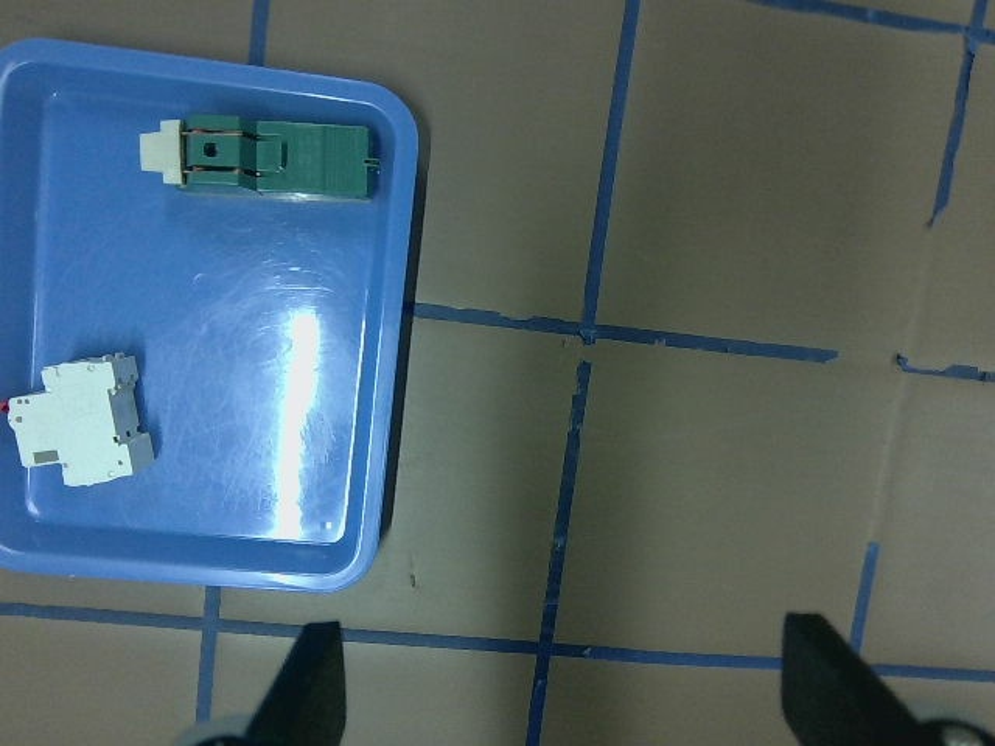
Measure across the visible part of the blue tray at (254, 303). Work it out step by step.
Real size ≈ 33.3 cm
Edges: (174, 580), (211, 62)
Size in pixels = sqrt((211 - 174)^2 + (580 - 62)^2) = 519 px
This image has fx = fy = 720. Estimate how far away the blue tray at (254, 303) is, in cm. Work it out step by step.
Distance from the camera = focal length * real size / size in pixels = 720 * 33.3 / 519 = 46.2 cm
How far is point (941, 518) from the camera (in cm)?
54.8
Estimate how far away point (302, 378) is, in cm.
49.2
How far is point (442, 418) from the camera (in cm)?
50.5
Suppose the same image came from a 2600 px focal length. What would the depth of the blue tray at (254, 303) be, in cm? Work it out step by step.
Distance from the camera = focal length * real size / size in pixels = 2600 * 33.3 / 519 = 166.8 cm
